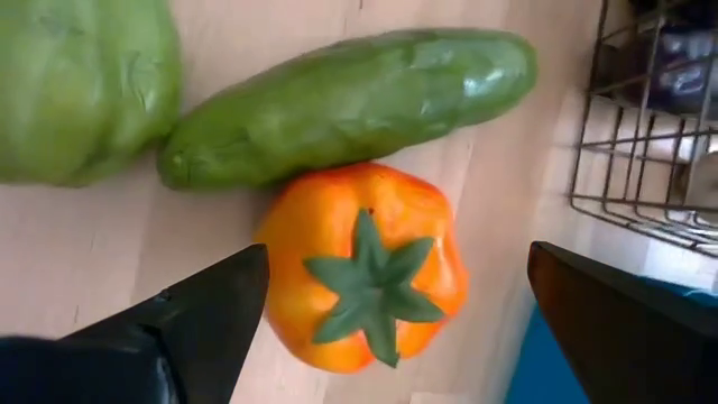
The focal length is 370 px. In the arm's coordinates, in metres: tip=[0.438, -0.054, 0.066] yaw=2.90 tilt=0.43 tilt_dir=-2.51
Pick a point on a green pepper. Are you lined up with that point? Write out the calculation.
Green pepper: pixel (79, 83)
Spot straight below the gripper: (384, 259)
Offset right in the picture ≈ -0.086 m
Offset up in the picture ≈ 0.052 m
Picture right, in the arm's axes = (cos(yaw), sin(yaw)) = (cos(2.90), sin(2.90)) = (-0.971, 0.239)
Picture up, in the arm's axes = (-sin(yaw), cos(yaw)) = (-0.239, -0.971)
Move = offset right * picture right + offset up * picture up = -0.086 * (-0.971, 0.239) + 0.052 * (-0.239, -0.971) = (0.071, -0.071) m
New position = tip + move = (0.438, -0.054) + (0.071, -0.071) = (0.509, -0.125) m
Distance to move = sqrt(0.071^2 + (-0.071)^2) = 0.100 m
Lined up (within 0.02 m)? 0.100 >= 0.02, so no
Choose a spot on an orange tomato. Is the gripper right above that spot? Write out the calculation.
Orange tomato: pixel (365, 269)
Spot straight below the gripper: (384, 259)
Offset right in the picture ≈ -0.007 m
Offset up in the picture ≈ -0.003 m
Picture right, in the arm's axes = (cos(yaw), sin(yaw)) = (cos(2.90), sin(2.90)) = (-0.971, 0.239)
Picture up, in the arm's axes = (-sin(yaw), cos(yaw)) = (-0.239, -0.971)
Move = offset right * picture right + offset up * picture up = -0.007 * (-0.971, 0.239) + (-0.003) * (-0.239, -0.971) = (0.008, 0.001) m
New position = tip + move = (0.438, -0.054) + (0.008, 0.001) = (0.446, -0.053) m
Distance to move = sqrt(0.008^2 + 0.001^2) = 0.008 m
Lined up (within 0.02 m)? 0.008 < 0.02, so yes
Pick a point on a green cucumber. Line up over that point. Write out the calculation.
Green cucumber: pixel (349, 107)
Spot straight below the gripper: (384, 259)
Offset right in the picture ≈ -0.007 m
Offset up in the picture ≈ 0.053 m
Picture right, in the arm's axes = (cos(yaw), sin(yaw)) = (cos(2.90), sin(2.90)) = (-0.971, 0.239)
Picture up, in the arm's axes = (-sin(yaw), cos(yaw)) = (-0.239, -0.971)
Move = offset right * picture right + offset up * picture up = -0.007 * (-0.971, 0.239) + 0.053 * (-0.239, -0.971) = (-0.006, -0.053) m
New position = tip + move = (0.438, -0.054) + (-0.006, -0.053) = (0.432, -0.107) m
Distance to move = sqrt((-0.006)^2 + (-0.053)^2) = 0.053 m
Lined up already (within 0.02 m)? 0.053 >= 0.02, so no
